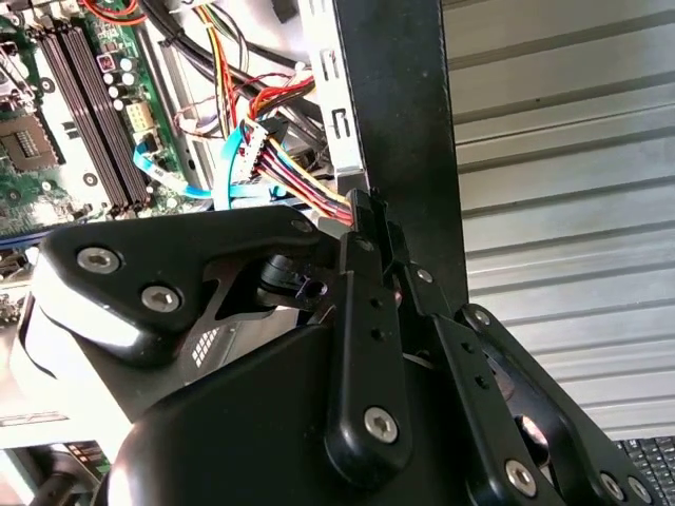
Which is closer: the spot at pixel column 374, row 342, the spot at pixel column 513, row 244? the spot at pixel column 374, row 342
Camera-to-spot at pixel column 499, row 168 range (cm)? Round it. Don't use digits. thirty-three centimetres
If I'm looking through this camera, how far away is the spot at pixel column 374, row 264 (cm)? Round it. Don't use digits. twelve centimetres
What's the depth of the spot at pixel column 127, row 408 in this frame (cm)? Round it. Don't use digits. seven centimetres
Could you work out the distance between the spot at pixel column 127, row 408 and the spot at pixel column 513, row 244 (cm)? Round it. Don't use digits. thirty-five centimetres
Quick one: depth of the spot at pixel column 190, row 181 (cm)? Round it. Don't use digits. thirty-four centimetres
